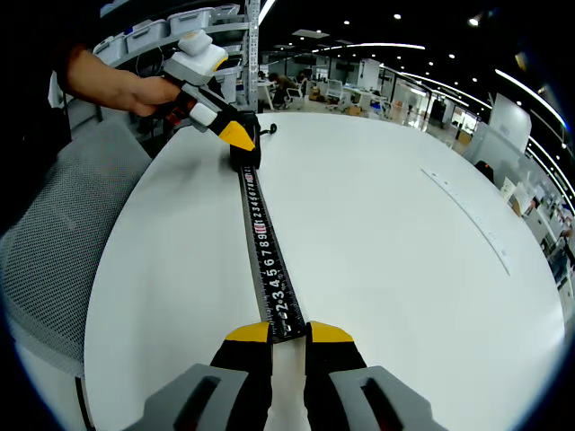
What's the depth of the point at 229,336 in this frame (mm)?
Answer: 80 millimetres
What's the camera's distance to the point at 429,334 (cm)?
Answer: 11.4 centimetres
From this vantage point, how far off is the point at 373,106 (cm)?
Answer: 354.1 centimetres
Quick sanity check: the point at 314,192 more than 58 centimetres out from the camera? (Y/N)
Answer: N
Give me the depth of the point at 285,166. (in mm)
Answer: 281 millimetres
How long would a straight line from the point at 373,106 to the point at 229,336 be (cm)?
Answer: 501.0 centimetres
